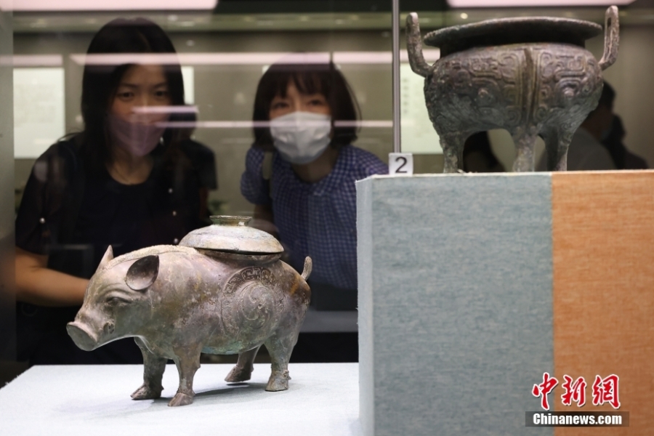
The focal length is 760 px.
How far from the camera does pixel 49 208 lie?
3.54m

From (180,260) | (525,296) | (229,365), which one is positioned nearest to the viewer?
(525,296)

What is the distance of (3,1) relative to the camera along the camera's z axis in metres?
3.47

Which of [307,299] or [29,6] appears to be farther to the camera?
[29,6]

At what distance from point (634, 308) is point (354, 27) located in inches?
84.4

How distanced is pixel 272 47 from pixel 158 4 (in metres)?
0.58

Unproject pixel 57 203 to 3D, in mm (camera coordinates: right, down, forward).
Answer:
(-1253, -66, 3531)

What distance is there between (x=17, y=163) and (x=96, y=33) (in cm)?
71

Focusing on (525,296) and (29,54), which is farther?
(29,54)

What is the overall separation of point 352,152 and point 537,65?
5.12 feet

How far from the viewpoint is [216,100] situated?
141 inches

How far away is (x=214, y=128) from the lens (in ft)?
11.7

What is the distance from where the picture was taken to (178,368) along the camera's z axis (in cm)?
258

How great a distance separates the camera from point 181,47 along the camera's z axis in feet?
11.8

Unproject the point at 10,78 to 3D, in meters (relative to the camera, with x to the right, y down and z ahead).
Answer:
(-1.47, -0.65, 3.53)

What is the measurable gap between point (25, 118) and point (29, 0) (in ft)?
1.82

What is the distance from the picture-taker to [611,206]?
1885mm

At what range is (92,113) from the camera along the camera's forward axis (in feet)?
11.6

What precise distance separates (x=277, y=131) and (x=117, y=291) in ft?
4.59

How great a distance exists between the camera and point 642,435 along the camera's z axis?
1.87m

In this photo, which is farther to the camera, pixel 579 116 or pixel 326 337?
pixel 326 337

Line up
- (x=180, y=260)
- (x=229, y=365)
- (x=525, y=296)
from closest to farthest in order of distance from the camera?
(x=525, y=296), (x=180, y=260), (x=229, y=365)

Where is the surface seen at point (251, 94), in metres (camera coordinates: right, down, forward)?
(-0.36, -0.59, 3.60)
